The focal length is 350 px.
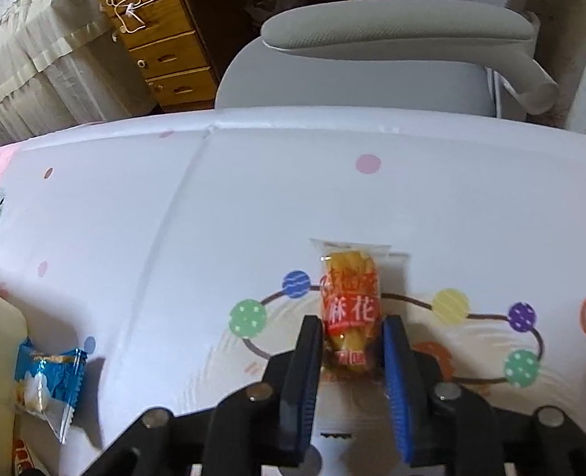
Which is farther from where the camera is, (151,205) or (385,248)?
(151,205)

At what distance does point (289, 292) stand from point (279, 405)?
0.072m

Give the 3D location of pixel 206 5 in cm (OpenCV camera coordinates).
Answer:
(-32.8, -77.7, 95.8)

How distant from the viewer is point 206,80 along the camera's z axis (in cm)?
113.5

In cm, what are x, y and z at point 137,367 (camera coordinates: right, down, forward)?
(-7.7, 6.1, 14.7)

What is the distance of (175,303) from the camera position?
15.8 cm

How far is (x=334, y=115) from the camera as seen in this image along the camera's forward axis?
192 millimetres

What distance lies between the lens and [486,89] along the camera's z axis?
42.8 centimetres

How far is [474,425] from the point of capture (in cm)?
5.8

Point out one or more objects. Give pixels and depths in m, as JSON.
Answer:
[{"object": "chair", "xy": [406, 40], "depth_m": 0.211}, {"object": "tablecloth", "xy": [136, 242], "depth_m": 0.184}, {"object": "twist snack", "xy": [350, 310], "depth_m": 0.115}]

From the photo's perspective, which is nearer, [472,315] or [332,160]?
[472,315]

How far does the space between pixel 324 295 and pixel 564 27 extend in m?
0.413

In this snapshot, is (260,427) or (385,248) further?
(385,248)

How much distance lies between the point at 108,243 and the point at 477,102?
0.485 meters

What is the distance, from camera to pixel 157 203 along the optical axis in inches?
7.68

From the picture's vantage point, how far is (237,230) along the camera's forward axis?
0.553 ft

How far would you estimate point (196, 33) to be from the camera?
967mm

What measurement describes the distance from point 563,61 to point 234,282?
16.39 inches
